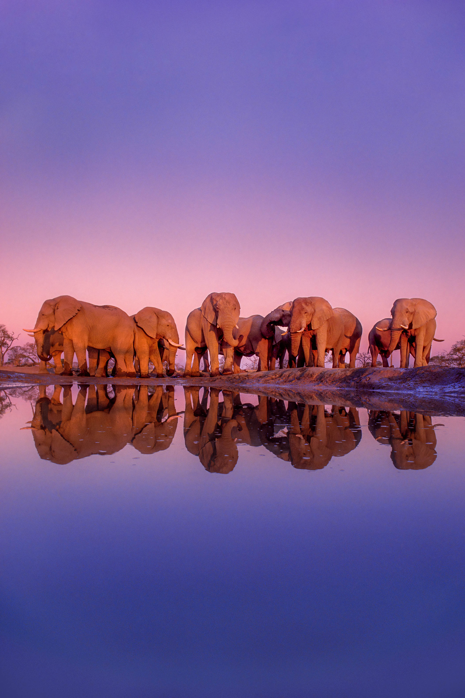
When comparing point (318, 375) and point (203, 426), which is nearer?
point (203, 426)

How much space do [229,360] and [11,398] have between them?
884 cm

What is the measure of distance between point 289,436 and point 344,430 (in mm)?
697

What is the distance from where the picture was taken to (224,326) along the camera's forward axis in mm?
15633

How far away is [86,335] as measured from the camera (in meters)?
15.9

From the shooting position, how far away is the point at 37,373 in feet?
51.6

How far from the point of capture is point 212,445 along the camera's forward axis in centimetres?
379

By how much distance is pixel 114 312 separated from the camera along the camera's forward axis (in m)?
17.0

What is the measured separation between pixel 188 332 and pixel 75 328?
4.38 meters

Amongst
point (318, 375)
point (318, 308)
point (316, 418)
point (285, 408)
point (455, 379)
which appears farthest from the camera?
point (318, 308)

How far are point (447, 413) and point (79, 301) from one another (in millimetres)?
12484

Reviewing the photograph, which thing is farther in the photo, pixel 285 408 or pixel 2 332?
pixel 2 332

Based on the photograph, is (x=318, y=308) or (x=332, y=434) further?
(x=318, y=308)

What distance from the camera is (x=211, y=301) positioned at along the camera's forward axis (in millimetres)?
16312

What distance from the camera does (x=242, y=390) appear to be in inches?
484

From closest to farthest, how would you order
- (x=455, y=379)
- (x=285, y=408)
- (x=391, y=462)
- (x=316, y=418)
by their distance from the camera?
(x=391, y=462) < (x=316, y=418) < (x=285, y=408) < (x=455, y=379)

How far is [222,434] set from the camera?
436 cm

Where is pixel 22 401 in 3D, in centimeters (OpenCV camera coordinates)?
(-352, 88, 807)

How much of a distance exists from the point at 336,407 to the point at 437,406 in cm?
182

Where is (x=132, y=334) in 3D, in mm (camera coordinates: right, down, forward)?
(-3658, -539, 17672)

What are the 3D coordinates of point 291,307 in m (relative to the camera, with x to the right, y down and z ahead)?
(2.08, -1.46, 16.98)

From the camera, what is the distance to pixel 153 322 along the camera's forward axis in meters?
17.8

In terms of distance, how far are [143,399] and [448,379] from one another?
21.8ft
